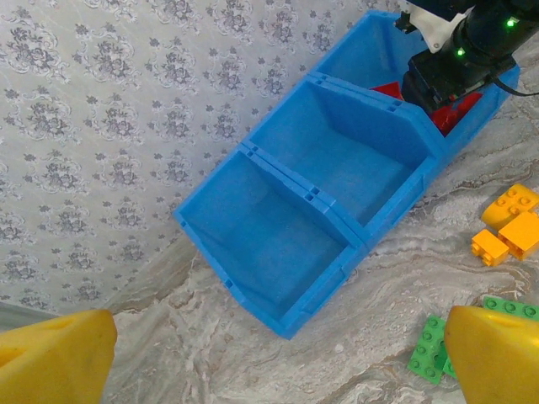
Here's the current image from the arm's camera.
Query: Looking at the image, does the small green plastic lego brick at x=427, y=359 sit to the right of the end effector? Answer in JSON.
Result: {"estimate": true}
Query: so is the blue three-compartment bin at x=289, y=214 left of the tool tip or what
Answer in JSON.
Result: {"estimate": false}
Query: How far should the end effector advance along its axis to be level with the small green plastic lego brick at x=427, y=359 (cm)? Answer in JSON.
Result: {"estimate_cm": 17.2}
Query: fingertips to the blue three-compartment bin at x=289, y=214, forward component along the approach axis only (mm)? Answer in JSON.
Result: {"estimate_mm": 410}
